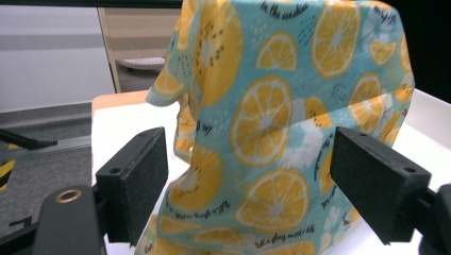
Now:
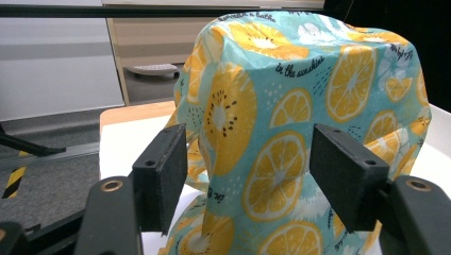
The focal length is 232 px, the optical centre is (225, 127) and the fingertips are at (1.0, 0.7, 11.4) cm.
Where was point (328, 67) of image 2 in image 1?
[312, 16]
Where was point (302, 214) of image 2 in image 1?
[289, 162]
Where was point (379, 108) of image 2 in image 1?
[363, 70]
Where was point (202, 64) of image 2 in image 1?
[191, 12]
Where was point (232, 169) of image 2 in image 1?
[219, 100]
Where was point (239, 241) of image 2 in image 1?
[228, 182]
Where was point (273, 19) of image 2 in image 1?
out of view
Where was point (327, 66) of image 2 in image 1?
[311, 15]
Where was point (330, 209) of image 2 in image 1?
[316, 163]
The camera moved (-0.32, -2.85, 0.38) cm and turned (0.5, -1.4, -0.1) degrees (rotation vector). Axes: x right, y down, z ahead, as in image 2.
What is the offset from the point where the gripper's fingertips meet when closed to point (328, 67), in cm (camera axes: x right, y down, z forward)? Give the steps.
Match in image 1: (312, 16)
Lens distortion: small
Corrected for the turn = (312, 16) rotated by (-0.5, 1.4, 0.1) degrees = (318, 18)
Shift in y = 18 - 67 = -49 px
Pixels from centre = 18 - 127 = -109 px
Depth = (focal length * move down - pixels from centre * move ahead) / shift = (232 * (-2.85) - (-109) * 0.38) / (-49) = (-661.2 - (-41.42)) / (-49) = -619.78 / (-49) = 12.6 cm
Right of the camera = (x - centre x) * depth / focal length = (328 - 225) * 12.6 / 232 = 5.6 cm
Down from the camera = (y - centre y) * depth / focal length = (67 - 127) * 12.6 / 232 = -3.3 cm
Offset = (right, down, depth) - fingertips = (5.6, -3.3, 12.6) - (1.0, 0.7, 11.4) = (4.6, -4.0, 1.2) cm
Between the fingers? no
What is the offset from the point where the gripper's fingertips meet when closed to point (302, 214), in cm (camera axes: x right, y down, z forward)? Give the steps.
Match in image 1: (289, 162)
Lens distortion: small
Corrected for the turn = (289, 162) rotated by (-0.5, 1.4, 0.1) degrees = (295, 164)
Shift in y = 164 - 214 = -50 px
Pixels from centre = 164 - 127 = 37 px
Depth = (focal length * move down - pixels from centre * move ahead) / shift = (232 * (-2.85) - 37 * 0.38) / (-50) = (-661.2 - 14.06) / (-50) = -675.26 / (-50) = 13.5 cm
Right of the camera = (x - centre x) * depth / focal length = (302 - 225) * 13.5 / 232 = 4.5 cm
Down from the camera = (y - centre y) * depth / focal length = (214 - 127) * 13.5 / 232 = 5.1 cm
Offset = (right, down, depth) - fingertips = (4.5, 5.1, 13.5) - (1.0, 0.7, 11.4) = (3.5, 4.4, 2.1) cm
Between the fingers? no
